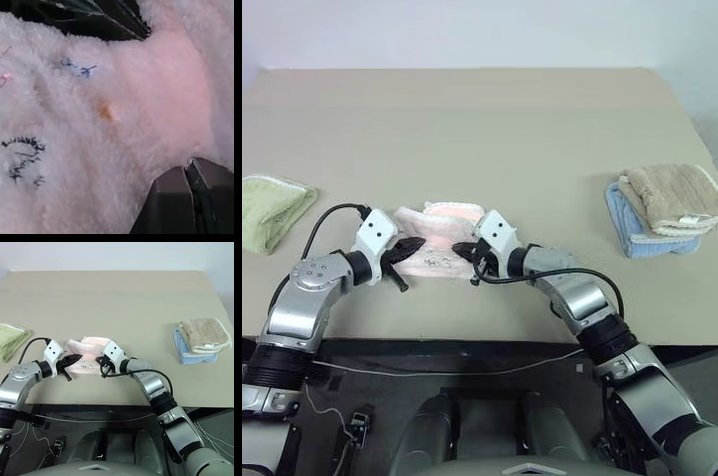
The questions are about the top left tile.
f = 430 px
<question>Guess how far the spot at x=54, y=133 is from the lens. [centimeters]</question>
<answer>8.9 centimeters</answer>
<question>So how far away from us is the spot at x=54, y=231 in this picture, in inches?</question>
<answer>2.9 inches</answer>
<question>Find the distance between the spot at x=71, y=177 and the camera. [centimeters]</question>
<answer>8.3 centimeters</answer>
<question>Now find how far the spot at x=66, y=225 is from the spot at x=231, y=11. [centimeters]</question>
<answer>5.4 centimeters</answer>
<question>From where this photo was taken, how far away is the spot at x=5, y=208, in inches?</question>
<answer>2.9 inches</answer>
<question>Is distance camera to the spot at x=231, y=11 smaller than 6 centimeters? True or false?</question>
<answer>false</answer>
